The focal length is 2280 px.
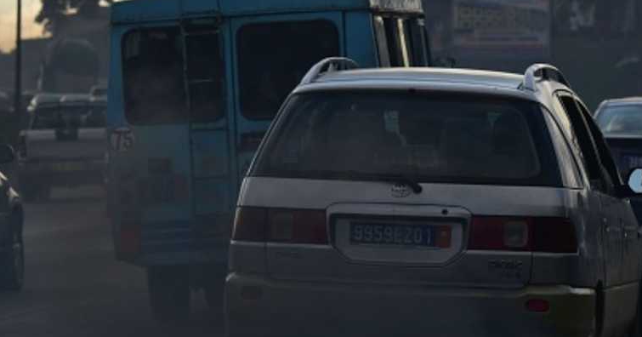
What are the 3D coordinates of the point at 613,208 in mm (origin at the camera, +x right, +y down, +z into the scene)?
(1362, 184, 10625)

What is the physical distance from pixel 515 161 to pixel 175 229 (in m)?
5.13

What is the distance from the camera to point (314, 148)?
9578mm

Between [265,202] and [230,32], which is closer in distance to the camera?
[265,202]

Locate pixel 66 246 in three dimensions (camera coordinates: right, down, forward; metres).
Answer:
(-2.74, 0.84, 24.57)

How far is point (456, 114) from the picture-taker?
9.62 meters

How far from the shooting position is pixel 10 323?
47.7 ft

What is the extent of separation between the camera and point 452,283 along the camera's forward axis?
9273 mm

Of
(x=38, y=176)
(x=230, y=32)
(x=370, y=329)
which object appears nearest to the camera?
(x=370, y=329)

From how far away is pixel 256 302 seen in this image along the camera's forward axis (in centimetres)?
943

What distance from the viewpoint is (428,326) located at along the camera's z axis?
9.26m

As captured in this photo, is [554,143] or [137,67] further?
[137,67]

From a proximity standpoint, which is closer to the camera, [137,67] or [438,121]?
[438,121]

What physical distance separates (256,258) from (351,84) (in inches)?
34.2

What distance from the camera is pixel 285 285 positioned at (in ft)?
30.8

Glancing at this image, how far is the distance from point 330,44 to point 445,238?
17.3ft

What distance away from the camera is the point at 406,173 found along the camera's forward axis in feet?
31.0

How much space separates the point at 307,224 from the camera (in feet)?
30.9

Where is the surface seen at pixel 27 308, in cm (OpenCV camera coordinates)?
(-207, 99, 1605)

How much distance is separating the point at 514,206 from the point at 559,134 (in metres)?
0.47

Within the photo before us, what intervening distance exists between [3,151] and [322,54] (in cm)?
454

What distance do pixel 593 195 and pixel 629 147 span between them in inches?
511

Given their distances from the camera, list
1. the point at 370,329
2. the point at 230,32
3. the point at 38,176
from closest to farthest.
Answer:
the point at 370,329
the point at 230,32
the point at 38,176
